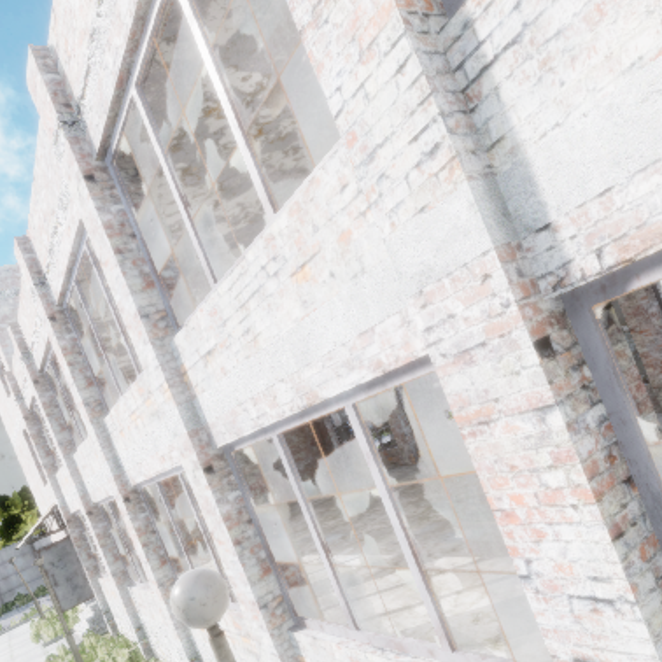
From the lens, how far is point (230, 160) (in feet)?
28.1

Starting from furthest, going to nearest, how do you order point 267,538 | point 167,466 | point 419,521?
point 419,521 → point 167,466 → point 267,538

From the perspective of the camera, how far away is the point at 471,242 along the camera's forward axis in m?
2.60

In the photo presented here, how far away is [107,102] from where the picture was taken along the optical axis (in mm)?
5927

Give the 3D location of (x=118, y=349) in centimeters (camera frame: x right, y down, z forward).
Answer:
(-606, 61, 1593)

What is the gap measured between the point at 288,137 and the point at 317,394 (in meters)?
5.49

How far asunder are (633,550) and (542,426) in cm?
68

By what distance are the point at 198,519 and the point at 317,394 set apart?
439cm

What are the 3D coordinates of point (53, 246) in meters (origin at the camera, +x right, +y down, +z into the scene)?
(-4.41, -1.27, 9.14)

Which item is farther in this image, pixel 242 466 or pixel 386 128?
pixel 242 466

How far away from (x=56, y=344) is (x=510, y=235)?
9.48 meters

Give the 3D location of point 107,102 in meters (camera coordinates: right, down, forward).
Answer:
(-2.21, -2.19, 5.93)

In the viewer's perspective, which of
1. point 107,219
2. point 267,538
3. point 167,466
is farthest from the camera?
point 167,466

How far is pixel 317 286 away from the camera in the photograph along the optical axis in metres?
3.92

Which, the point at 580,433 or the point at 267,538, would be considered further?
the point at 267,538

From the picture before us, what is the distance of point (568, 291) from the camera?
2.57 meters

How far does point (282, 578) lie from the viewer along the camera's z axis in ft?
19.5

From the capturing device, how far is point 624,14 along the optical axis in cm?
217

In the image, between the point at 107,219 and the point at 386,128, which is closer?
the point at 386,128

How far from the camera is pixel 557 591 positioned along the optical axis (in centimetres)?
261

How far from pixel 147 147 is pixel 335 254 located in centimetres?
472

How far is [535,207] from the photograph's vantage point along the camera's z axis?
2559mm

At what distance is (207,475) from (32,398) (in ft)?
40.5
